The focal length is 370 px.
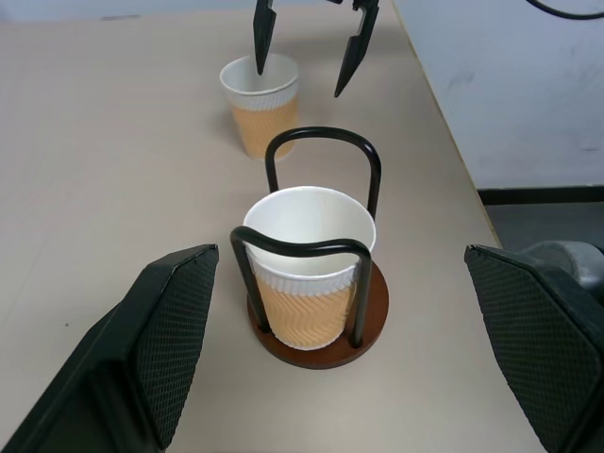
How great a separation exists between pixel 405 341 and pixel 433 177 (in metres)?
0.167

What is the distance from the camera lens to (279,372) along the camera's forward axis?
24.9 cm

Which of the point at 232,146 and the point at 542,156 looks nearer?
the point at 232,146

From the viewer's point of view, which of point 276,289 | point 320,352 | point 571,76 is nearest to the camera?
point 276,289

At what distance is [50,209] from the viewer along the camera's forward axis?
352mm

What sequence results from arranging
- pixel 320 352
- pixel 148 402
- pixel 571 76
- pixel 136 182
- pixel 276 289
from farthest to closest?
pixel 571 76 > pixel 136 182 > pixel 320 352 > pixel 276 289 > pixel 148 402

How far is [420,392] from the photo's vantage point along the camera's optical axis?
0.777ft

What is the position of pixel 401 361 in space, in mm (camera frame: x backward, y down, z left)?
(-249, 90, -67)

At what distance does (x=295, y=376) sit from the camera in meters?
0.247

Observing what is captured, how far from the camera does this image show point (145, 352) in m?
0.063

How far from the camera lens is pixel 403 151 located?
0.377 meters

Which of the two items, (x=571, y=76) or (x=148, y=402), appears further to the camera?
(x=571, y=76)

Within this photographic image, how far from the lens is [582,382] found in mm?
61

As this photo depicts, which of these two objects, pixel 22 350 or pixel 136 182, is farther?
pixel 136 182

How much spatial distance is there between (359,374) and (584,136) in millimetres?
1030

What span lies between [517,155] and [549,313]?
3.548 feet

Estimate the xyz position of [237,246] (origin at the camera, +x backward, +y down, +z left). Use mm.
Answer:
(-182, 9, 32)

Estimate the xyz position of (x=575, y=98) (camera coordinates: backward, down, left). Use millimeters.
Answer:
(-869, -308, -645)

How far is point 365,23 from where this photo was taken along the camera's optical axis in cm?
29.6

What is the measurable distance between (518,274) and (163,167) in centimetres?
36.0

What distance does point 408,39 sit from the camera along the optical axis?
510 mm

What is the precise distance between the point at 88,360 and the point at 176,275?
2.2cm

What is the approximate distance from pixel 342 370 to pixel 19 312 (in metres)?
0.252
